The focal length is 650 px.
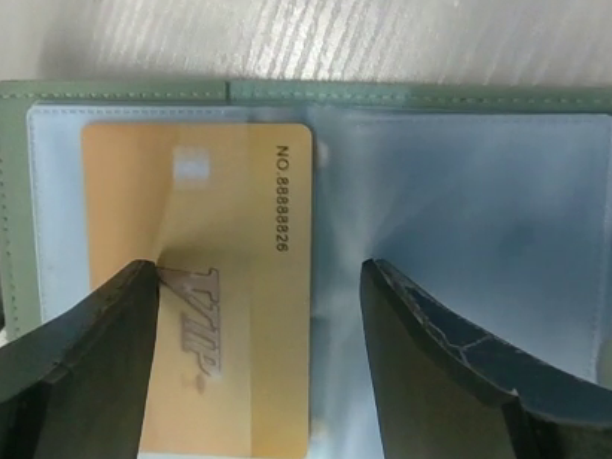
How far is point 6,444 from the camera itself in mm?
63

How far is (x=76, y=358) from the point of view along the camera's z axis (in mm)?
87

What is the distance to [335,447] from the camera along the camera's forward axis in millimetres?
167

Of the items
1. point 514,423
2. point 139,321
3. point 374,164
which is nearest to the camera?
point 514,423

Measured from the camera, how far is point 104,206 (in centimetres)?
15.0

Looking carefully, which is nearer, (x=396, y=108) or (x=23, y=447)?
(x=23, y=447)

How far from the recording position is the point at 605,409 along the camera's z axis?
6.8cm

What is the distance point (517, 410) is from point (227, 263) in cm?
9.5

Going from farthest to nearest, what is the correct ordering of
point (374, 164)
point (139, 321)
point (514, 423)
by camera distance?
1. point (374, 164)
2. point (139, 321)
3. point (514, 423)

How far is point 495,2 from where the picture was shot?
135 millimetres

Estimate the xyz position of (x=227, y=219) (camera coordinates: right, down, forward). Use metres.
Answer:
(-0.019, -0.002, 0.149)

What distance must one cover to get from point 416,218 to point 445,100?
0.088 feet

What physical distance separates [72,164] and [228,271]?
0.149 feet

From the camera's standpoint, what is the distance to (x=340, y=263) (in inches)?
5.99

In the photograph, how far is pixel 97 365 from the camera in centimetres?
9.5

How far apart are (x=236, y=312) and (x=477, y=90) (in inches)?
2.93

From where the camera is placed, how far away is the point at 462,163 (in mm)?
140

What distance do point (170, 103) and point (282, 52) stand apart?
0.095 ft

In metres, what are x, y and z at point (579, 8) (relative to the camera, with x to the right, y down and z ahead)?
(0.055, -0.045, 0.131)

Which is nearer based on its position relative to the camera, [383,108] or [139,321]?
[139,321]

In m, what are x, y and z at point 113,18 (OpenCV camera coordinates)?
(-0.050, -0.054, 0.161)

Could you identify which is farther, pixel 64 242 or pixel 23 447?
pixel 64 242
